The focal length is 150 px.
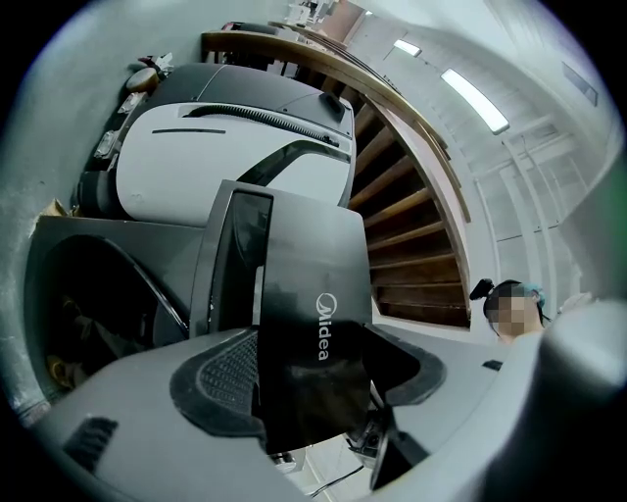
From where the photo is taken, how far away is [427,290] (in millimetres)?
1298

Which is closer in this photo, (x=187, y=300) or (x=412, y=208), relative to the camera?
(x=187, y=300)

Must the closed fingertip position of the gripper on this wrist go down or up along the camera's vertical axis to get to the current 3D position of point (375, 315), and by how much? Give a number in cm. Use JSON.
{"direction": "down", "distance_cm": 83.1}

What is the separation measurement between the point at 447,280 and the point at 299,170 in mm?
1447

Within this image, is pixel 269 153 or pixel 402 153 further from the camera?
pixel 402 153

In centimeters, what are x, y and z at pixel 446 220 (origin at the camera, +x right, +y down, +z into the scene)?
(97.2, -23.8, 85.0)

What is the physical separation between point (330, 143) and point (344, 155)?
0.065 m

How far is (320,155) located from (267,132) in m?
0.181

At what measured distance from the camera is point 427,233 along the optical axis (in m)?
1.098

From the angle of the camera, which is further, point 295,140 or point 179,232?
point 295,140

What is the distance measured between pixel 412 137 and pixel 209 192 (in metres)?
1.538

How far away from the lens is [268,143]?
0.368 meters

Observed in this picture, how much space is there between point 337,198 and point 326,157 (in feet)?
0.478

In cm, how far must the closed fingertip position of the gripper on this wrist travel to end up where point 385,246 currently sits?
168.7

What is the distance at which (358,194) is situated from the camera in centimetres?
141.5

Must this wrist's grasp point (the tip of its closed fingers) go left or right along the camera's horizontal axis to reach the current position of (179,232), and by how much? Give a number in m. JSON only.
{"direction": "left", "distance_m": 0.217}

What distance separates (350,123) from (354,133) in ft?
0.175

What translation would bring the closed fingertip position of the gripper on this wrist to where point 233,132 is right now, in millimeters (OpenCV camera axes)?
(-231, -394, 214)

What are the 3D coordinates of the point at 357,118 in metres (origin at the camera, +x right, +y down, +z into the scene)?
(0.383, -1.154, 0.984)

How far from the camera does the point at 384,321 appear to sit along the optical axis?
1.723m

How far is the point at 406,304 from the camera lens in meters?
1.513

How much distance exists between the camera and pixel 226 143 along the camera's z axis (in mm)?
324

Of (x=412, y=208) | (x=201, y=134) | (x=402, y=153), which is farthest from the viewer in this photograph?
(x=412, y=208)

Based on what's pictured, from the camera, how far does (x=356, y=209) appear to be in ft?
5.473

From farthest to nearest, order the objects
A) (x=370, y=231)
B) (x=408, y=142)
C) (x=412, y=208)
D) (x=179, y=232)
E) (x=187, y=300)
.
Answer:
(x=370, y=231) > (x=412, y=208) > (x=408, y=142) > (x=179, y=232) > (x=187, y=300)

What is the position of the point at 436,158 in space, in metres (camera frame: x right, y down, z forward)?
(1.119, -0.854, 0.970)

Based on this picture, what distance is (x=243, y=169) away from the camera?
359 mm
